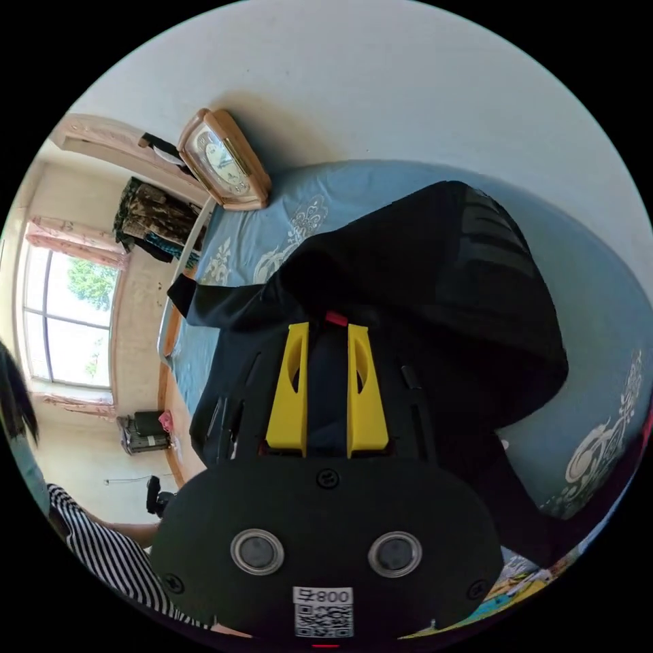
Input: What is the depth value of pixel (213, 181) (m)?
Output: Maybe 0.423 m.
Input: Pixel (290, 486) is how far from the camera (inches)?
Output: The depth is 1.7 in.
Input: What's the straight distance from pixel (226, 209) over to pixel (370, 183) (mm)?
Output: It comes to 535 mm.
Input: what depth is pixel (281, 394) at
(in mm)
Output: Around 74 mm.
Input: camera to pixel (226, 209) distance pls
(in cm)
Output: That's 52.8 cm.
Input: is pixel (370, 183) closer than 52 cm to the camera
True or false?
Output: True.
